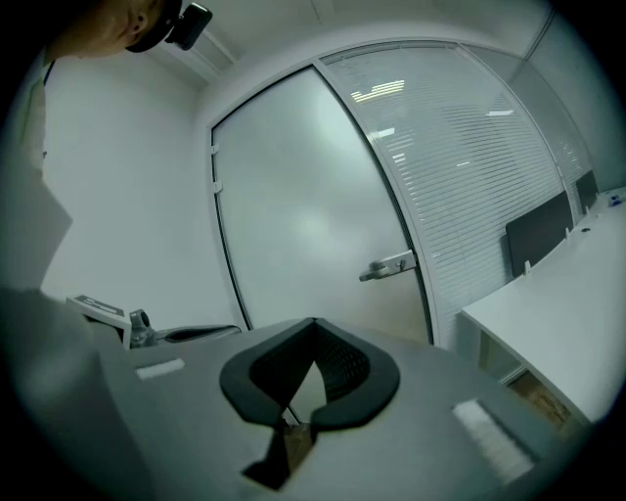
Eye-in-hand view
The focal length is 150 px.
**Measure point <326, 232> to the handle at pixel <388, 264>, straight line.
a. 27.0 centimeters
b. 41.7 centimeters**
a

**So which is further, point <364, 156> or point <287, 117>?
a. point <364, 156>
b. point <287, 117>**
b

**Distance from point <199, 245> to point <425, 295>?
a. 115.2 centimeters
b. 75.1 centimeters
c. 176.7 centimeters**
a

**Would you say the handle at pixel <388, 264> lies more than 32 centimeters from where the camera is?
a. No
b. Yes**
b

